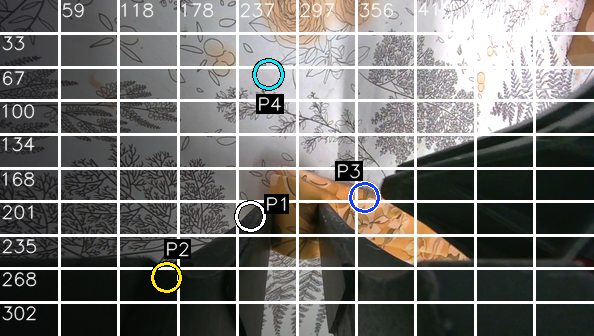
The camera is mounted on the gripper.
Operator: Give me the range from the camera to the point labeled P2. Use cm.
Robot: Around 3.9 cm.
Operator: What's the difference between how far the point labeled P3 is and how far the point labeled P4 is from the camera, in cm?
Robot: Around 3.9 cm deeper.
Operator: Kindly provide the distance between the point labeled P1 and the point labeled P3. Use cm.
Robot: Roughly 10.1 cm in a straight line.
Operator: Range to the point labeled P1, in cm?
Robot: The point labeled P1 sits about 11.9 cm away.
